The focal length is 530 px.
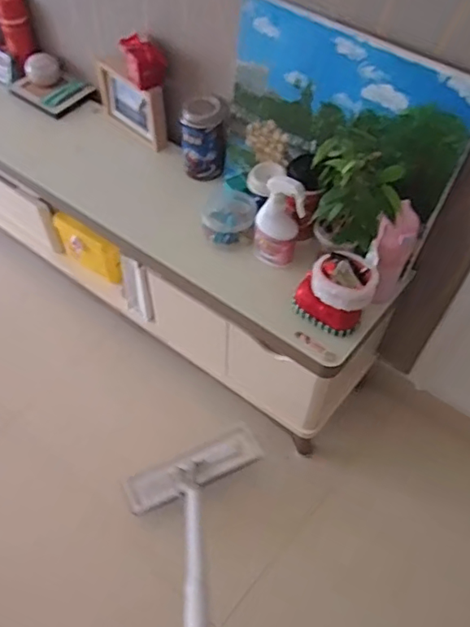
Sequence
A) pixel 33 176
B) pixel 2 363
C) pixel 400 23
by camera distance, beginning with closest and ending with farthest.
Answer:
pixel 400 23 < pixel 33 176 < pixel 2 363

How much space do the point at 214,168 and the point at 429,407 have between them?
80.6cm

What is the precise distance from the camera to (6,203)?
1861 mm

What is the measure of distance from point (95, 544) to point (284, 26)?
159.3 cm

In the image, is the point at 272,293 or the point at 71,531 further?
the point at 71,531

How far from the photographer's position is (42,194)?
4.961 feet

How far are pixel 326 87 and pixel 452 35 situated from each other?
214 mm

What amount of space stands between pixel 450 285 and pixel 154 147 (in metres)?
0.770

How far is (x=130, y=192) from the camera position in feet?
4.723

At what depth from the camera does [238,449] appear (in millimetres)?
1276

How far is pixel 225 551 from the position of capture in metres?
1.163

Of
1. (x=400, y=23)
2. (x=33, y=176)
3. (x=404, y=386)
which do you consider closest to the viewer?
(x=400, y=23)

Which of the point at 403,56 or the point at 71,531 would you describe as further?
the point at 71,531

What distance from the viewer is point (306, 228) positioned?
3.774ft

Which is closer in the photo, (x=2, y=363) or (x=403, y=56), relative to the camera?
(x=403, y=56)

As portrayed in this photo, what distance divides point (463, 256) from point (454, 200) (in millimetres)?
111

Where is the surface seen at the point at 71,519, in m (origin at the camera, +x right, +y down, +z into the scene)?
(-0.589, 0.743, 1.790)

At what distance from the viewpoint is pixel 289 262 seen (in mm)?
1140

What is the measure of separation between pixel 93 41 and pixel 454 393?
1259mm

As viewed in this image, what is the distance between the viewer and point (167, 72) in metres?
1.278

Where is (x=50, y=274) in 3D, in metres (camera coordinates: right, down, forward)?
(-0.698, -0.140, 1.997)

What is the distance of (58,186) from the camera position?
149.7 centimetres

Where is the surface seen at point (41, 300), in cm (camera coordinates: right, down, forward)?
(-75.4, -4.8, 203.2)
